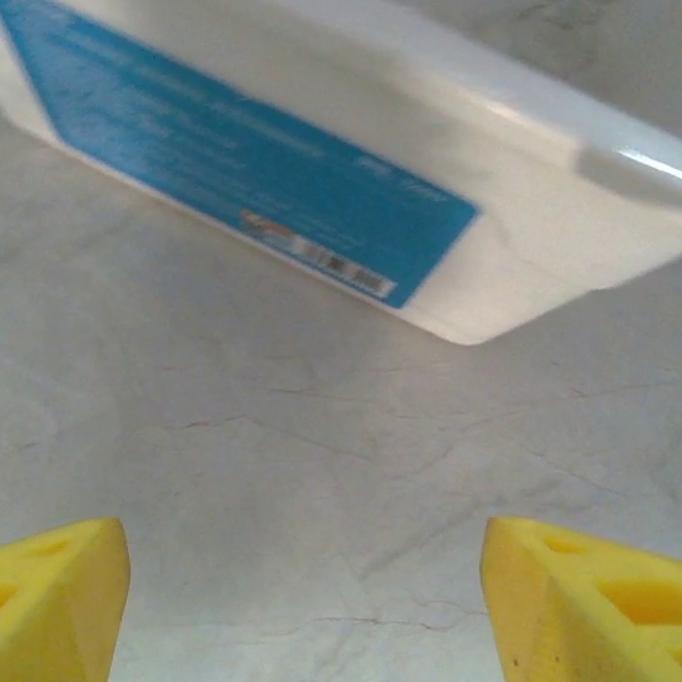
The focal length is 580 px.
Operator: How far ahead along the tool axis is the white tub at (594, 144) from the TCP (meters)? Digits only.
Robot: 0.054
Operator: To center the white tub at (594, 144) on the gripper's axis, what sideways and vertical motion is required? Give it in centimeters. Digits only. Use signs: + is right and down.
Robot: 6.0, -5.5
